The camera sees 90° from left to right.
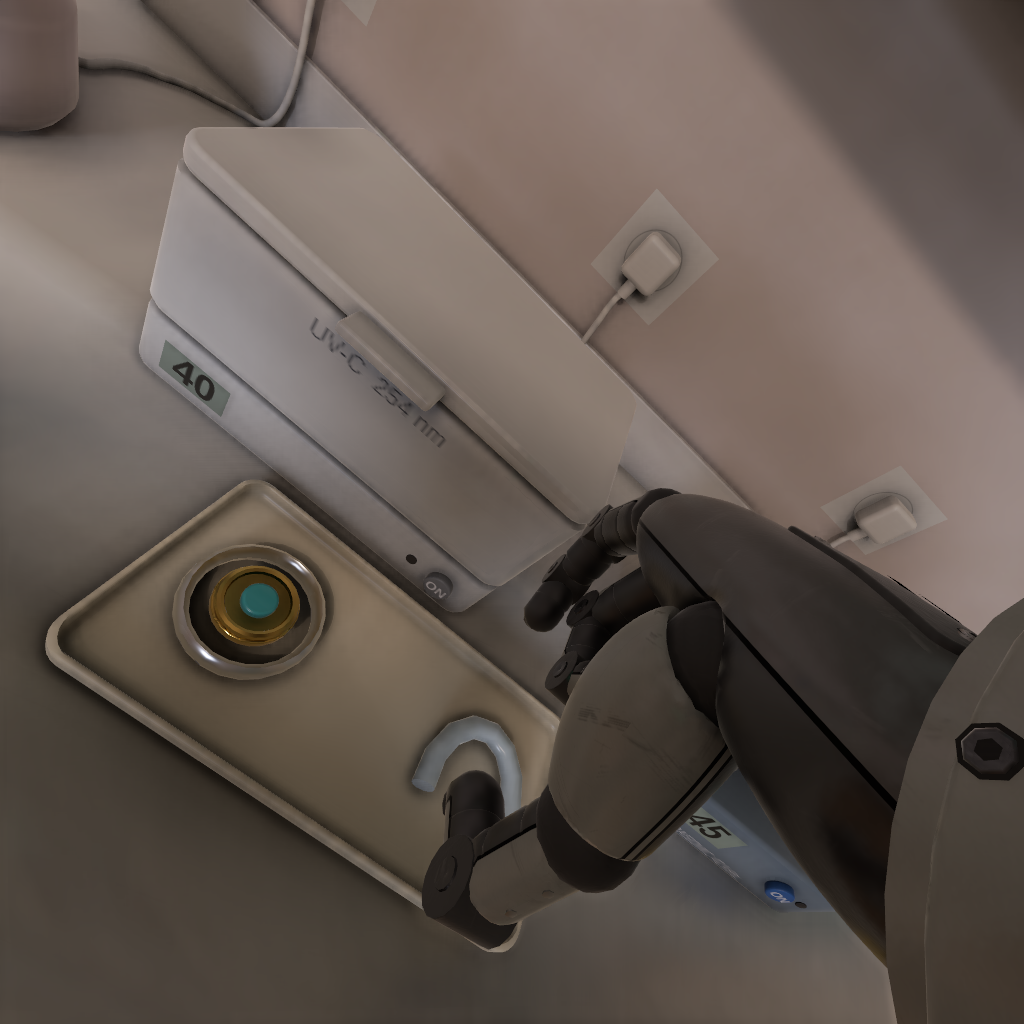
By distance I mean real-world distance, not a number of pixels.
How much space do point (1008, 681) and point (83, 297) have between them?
15.16 inches

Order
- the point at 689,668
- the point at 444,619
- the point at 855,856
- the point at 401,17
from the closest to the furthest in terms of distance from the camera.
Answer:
the point at 855,856, the point at 689,668, the point at 444,619, the point at 401,17

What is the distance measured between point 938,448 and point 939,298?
13.7 cm

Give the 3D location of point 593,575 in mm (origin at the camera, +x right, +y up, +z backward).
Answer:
(25, -20, -158)

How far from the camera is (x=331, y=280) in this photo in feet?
0.71

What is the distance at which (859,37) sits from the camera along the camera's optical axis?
342mm

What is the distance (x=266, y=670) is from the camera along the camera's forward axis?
22.7 centimetres

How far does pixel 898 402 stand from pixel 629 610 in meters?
0.47

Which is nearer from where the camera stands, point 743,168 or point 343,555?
point 343,555

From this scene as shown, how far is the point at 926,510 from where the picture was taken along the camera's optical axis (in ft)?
1.65

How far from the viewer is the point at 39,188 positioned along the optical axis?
0.30 m

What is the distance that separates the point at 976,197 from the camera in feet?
1.21

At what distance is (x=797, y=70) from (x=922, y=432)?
1.021 feet

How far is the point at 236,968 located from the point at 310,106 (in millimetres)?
603

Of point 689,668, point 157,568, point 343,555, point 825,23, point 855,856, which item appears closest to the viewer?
point 855,856

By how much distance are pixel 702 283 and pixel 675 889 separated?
1.514 ft

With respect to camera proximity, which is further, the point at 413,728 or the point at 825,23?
the point at 825,23

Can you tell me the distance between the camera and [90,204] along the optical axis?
31.4 cm

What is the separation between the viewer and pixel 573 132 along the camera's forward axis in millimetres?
420

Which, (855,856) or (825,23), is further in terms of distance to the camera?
(825,23)

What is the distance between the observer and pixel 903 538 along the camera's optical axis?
52.7 cm

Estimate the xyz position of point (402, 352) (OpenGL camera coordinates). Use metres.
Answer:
(-0.048, 0.069, -0.223)

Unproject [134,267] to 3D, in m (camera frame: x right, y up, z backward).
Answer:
(-0.228, 0.148, -0.310)
